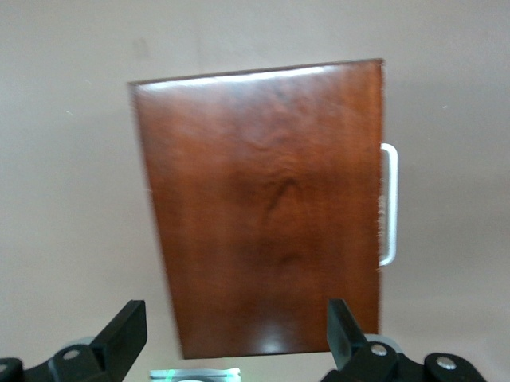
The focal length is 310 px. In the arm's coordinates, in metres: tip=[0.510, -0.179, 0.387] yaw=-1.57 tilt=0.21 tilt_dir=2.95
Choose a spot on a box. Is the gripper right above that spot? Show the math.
Box: pixel (263, 207)
Going straight down, the gripper lands at: (254, 202)
Gap right in the image ≈ 0.010 m
Gap up in the image ≈ -0.005 m
Image right, in the arm's axes = (cos(yaw), sin(yaw)) = (cos(-1.57), sin(-1.57)) = (0.001, -1.000)
Image up, in the arm's axes = (-sin(yaw), cos(yaw)) = (1.000, 0.001)
Move = gap right × image right + gap up × image up = 0.010 × (0.001, -1.000) + (-0.005) × (1.000, 0.001) = (-0.005, -0.010) m
Target = tip + move = (0.510, -0.179) + (-0.005, -0.010) = (0.505, -0.189) m
Length of the move = √((-0.005)² + (-0.010)²) = 0.011 m
Lined up (within 0.02 m)? 0.011 < 0.02, so yes
